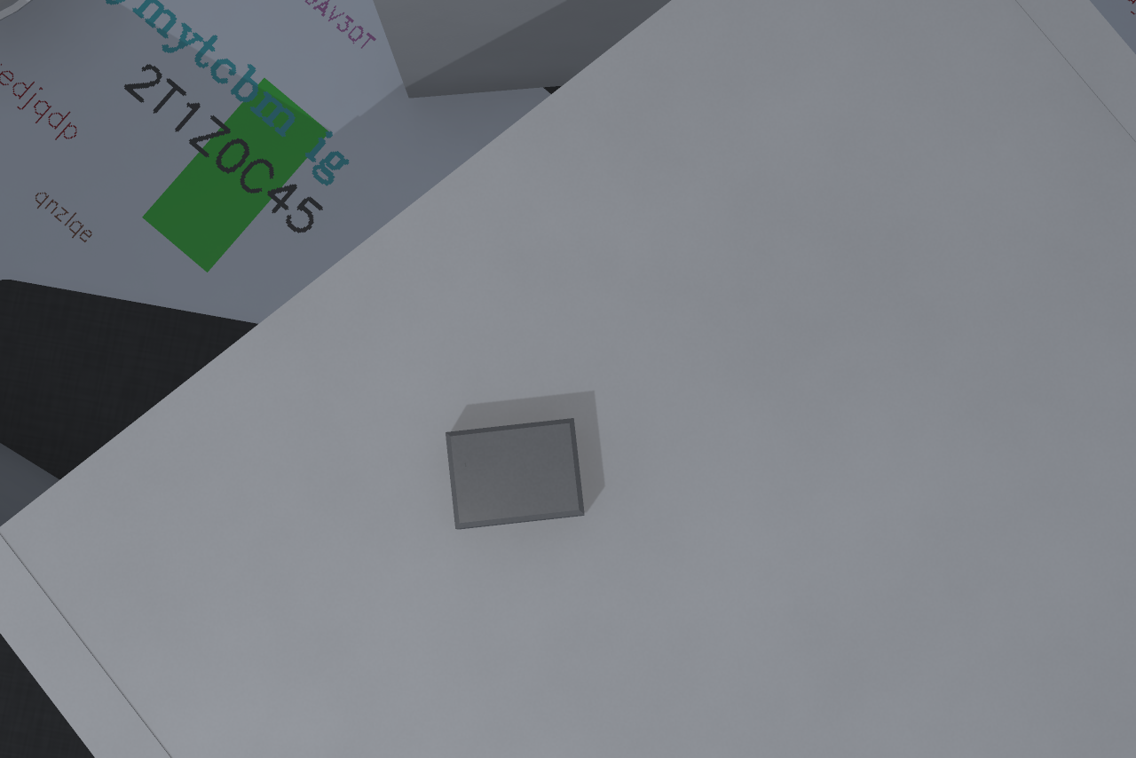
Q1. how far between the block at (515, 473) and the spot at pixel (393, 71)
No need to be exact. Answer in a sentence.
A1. That's roughly 33 centimeters.

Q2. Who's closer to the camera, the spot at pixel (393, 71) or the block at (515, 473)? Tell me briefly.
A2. The block at (515, 473), by the look of it.

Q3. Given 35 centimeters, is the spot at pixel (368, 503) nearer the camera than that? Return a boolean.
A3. False

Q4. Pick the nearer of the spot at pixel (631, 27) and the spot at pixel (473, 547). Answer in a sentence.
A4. The spot at pixel (473, 547) is closer to the camera.

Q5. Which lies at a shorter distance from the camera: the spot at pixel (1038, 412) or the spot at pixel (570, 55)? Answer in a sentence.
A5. The spot at pixel (1038, 412) is closest.

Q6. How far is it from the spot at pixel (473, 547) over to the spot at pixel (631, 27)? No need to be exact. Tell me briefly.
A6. ~27 centimeters

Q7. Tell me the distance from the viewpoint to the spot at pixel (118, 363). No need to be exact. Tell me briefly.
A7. Roughly 77 centimeters from the viewpoint.

